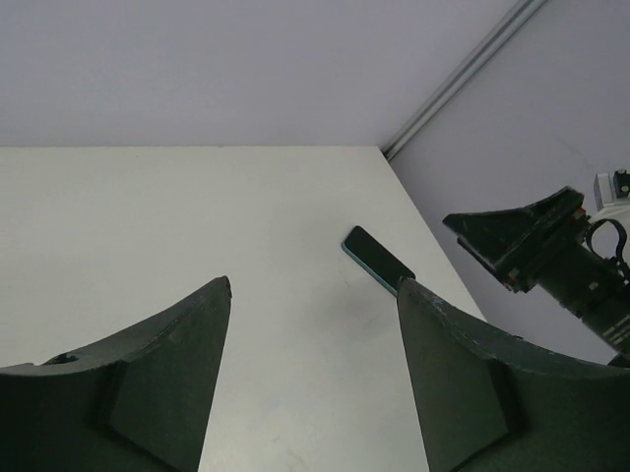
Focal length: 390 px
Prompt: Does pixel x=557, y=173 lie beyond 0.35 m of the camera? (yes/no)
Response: Yes.

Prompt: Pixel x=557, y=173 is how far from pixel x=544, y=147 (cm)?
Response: 5.3 cm.

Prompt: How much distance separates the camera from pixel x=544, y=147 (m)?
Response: 0.691 m.

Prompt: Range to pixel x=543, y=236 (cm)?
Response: 36.3 cm.

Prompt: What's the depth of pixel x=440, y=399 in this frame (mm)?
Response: 97 mm.

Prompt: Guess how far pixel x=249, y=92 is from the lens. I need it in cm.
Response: 55.7 cm.

